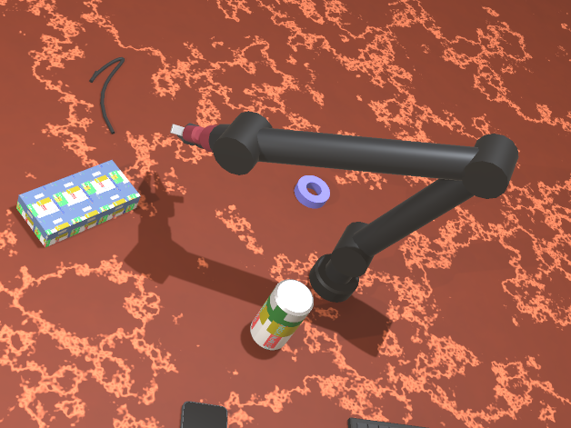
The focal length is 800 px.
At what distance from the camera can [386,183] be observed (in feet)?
5.40

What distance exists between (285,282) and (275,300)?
3.8cm

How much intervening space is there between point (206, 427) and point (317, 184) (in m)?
0.56

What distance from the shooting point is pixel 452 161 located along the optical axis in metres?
1.11

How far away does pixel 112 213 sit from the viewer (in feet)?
4.35

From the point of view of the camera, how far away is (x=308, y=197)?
4.964ft

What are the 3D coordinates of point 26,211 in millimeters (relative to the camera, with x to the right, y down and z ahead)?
(-411, -4, 1262)

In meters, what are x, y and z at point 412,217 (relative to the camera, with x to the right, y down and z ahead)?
(0.195, 0.006, 1.224)

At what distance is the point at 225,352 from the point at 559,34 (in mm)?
1531

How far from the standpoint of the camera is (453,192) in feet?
3.81

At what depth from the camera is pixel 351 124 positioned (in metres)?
1.72

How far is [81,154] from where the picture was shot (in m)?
1.40

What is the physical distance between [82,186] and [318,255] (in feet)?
1.45

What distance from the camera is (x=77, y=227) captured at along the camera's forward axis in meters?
1.28

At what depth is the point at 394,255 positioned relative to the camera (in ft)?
5.02

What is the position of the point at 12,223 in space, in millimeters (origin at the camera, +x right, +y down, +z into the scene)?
(-437, 15, 1268)

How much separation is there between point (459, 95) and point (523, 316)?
0.61m
